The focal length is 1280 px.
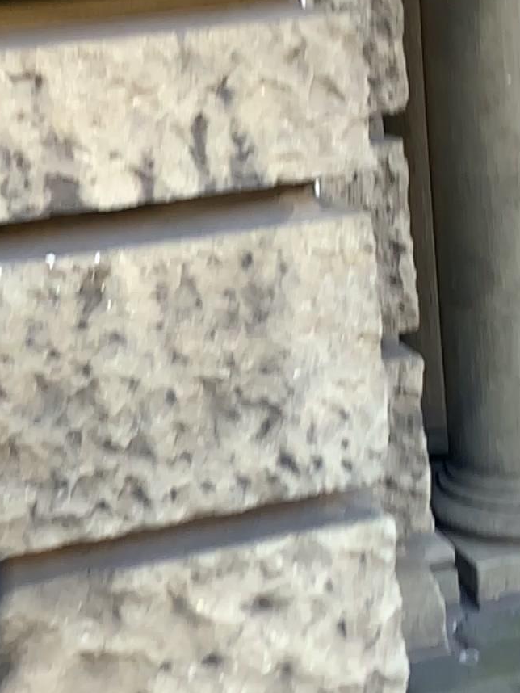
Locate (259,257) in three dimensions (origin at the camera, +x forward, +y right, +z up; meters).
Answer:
(1.96, 0.00, 0.14)

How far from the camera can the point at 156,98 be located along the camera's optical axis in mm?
1849

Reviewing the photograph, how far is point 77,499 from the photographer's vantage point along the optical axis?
1960 millimetres

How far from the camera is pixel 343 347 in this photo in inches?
80.2

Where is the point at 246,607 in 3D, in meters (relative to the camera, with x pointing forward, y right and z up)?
(2.09, -0.02, -0.42)

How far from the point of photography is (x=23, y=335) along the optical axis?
6.16 feet

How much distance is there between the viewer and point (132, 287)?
191 centimetres

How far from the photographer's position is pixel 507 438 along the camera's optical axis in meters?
3.42

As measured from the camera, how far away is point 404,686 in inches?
118

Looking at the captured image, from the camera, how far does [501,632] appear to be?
320cm

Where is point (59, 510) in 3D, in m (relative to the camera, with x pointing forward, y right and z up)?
(1.96, -0.30, -0.25)

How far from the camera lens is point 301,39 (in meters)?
1.88
